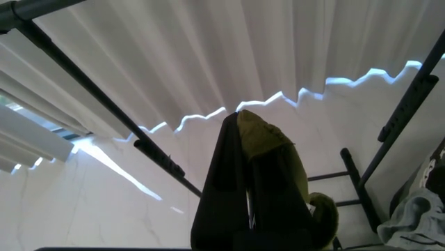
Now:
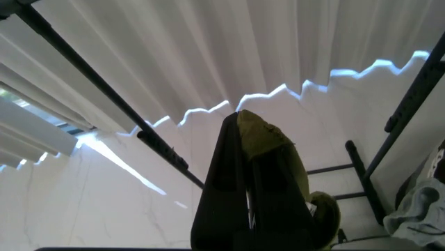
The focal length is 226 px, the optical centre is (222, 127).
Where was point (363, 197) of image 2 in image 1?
[358, 205]
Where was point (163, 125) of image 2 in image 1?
[159, 131]
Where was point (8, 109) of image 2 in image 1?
[4, 115]
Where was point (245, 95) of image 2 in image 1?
[241, 102]
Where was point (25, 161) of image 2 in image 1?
[19, 166]
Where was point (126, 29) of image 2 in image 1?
[125, 37]
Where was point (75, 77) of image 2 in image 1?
[72, 82]
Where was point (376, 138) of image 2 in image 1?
[371, 146]
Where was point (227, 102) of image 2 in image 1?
[224, 109]
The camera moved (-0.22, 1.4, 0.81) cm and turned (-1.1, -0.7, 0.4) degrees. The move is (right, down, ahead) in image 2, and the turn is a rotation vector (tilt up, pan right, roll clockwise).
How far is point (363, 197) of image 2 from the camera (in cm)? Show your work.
Match in image 1: (358, 205)
Lens distortion: small
Without the rotation = (358, 205) rotated by (1.1, 0.7, -0.4) degrees = (361, 200)
Parallax in y = 200 − 197 = 3 px, too small to triangulate
Depth ≈ 104.1 cm
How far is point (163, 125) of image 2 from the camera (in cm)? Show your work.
Match in image 1: (159, 131)
Lens distortion: small
Without the rotation = (159, 131) rotated by (1.1, 0.7, -0.4) degrees = (162, 127)
Parallax in y = 127 − 125 = 2 px, too small to triangulate
Depth ≈ 163.2 cm
